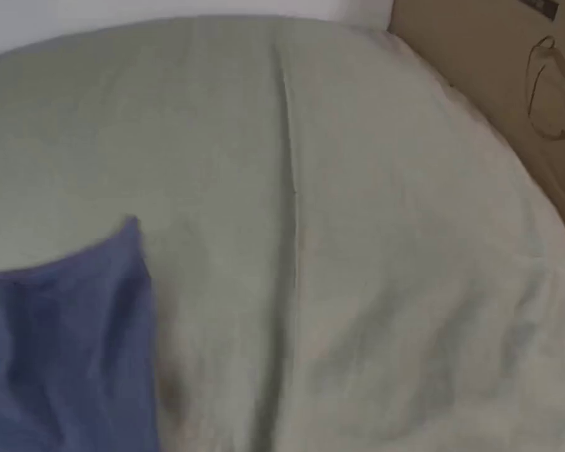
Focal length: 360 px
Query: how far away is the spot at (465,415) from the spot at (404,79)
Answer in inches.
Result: About 18.2 in.
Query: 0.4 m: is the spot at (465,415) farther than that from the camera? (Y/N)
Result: N.
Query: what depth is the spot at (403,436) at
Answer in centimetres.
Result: About 17.5 cm.
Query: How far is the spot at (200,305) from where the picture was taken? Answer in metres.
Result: About 0.204 m.
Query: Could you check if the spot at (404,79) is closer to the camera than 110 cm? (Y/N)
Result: Y.
